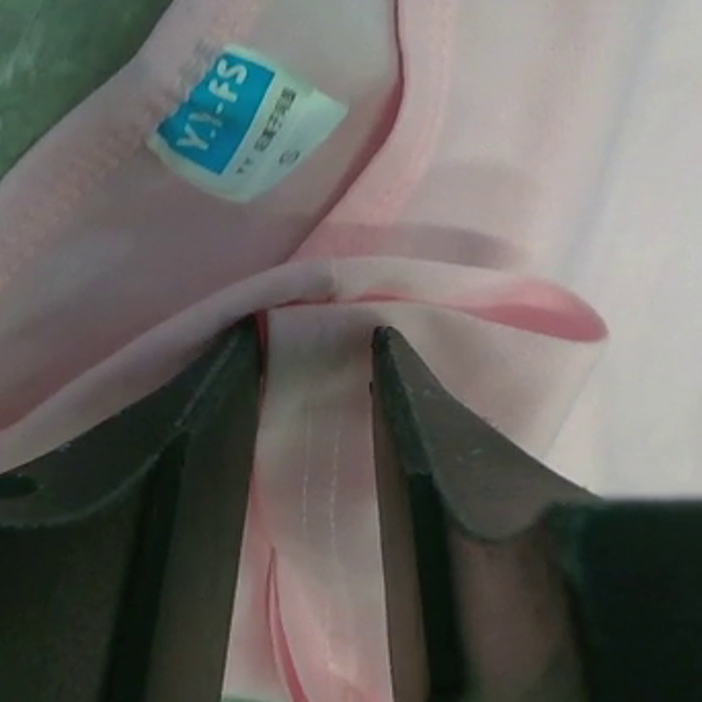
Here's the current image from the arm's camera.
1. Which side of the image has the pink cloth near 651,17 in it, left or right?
Right
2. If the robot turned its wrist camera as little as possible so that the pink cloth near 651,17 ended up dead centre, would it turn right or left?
Right
